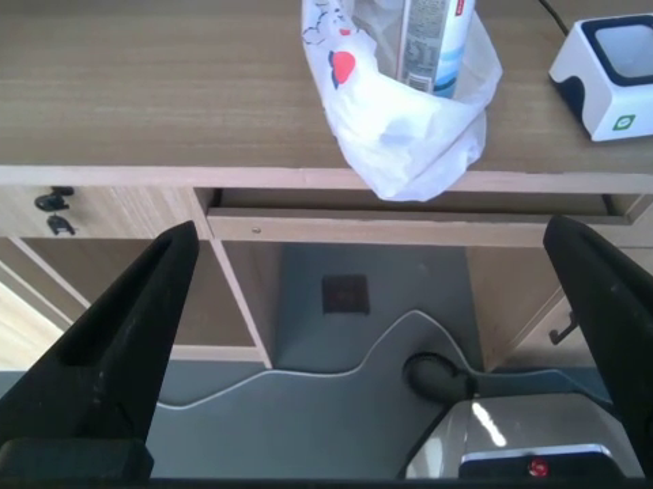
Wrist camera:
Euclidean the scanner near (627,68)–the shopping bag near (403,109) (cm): 24.2
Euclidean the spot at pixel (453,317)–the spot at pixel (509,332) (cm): 22.0
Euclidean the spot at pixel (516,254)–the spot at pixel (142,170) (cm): 66.7
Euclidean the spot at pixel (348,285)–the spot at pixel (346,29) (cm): 78.3
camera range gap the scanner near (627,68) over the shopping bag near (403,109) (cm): 7.9
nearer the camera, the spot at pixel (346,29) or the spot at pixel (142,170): spot at pixel (346,29)
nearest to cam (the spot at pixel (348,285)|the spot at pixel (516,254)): spot at pixel (516,254)
